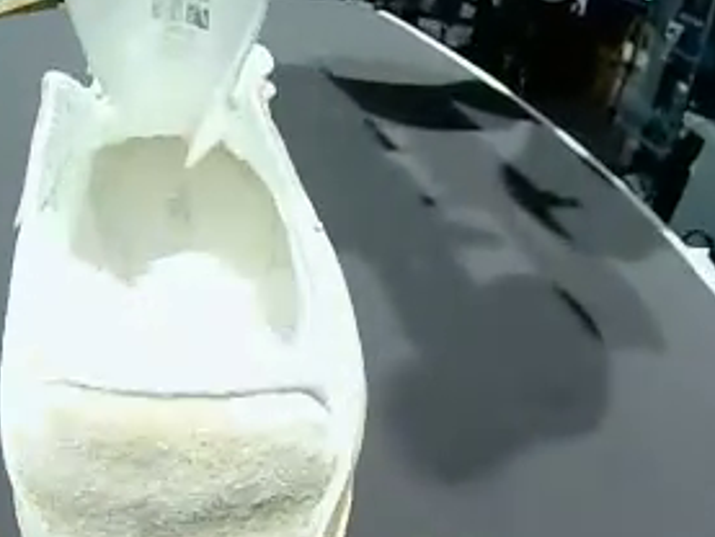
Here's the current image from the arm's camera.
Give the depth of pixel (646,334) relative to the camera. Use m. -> Close to 0.290 m.
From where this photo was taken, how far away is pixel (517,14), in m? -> Roughly 2.550 m.
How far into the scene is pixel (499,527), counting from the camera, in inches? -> Roughly 7.0 in.
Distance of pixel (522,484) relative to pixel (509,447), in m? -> Roughly 0.017 m.
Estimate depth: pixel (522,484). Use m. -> Around 0.194 m.
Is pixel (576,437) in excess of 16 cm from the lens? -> yes
